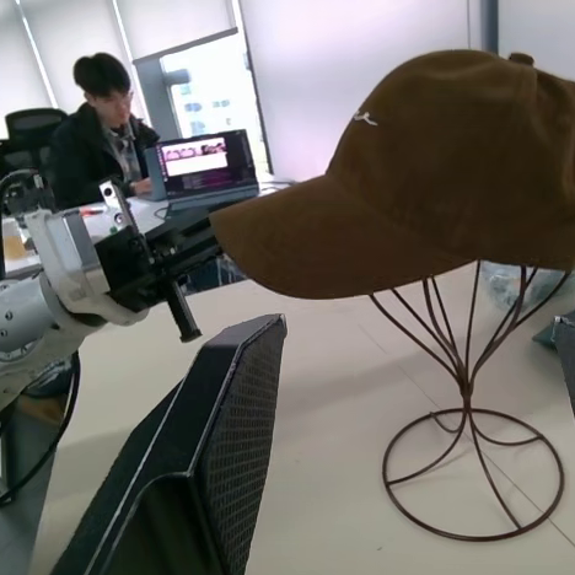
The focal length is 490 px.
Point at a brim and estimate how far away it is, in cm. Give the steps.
Position in the image: (306, 240)
Endpoints: (322, 176), (357, 295)
Size in pixels = √((357 - 322)² + (295 - 176)²) = 124 px
Actual size ≈ 7.3 cm
Depth = focal length · actual size / size in pixels = 490 · 7.3 / 124 = 28.8 cm
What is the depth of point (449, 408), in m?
0.497
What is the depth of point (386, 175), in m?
0.261
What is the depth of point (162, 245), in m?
0.315
